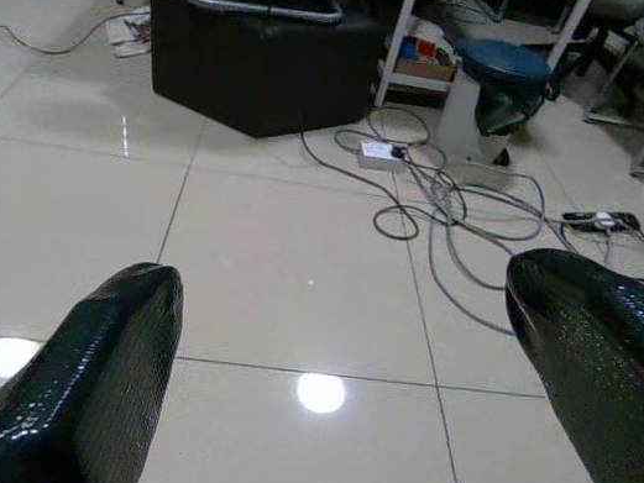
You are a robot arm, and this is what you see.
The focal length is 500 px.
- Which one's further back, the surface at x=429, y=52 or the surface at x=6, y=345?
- the surface at x=429, y=52
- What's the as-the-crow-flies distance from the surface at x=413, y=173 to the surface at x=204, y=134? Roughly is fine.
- 0.6 m
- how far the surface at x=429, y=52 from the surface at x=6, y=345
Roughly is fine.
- 1.4 m
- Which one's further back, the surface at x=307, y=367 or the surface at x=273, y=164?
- the surface at x=273, y=164
